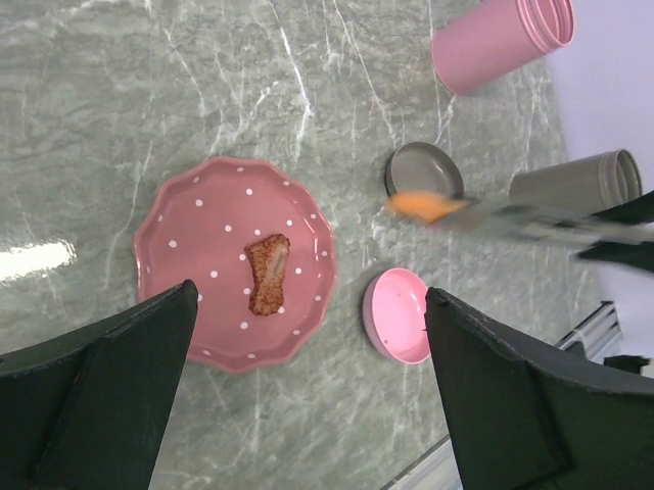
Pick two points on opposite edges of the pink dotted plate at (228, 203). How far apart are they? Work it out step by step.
True size ~ 19.4 cm
Opposite edges: (169, 180), (304, 342)
Size in the image = sqrt((304 - 169)**2 + (342 - 180)**2) = 211 px
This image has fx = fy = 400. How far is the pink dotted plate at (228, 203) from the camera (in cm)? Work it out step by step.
Depth = focal length * true size / size in the image = 400 * 19.4 / 211 = 36.8 cm
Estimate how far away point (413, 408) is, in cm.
49.8
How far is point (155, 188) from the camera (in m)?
0.350
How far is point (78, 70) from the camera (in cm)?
32.4
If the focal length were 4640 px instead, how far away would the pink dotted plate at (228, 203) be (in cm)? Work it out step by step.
Depth = focal length * true size / size in the image = 4640 * 19.4 / 211 = 426.6 cm
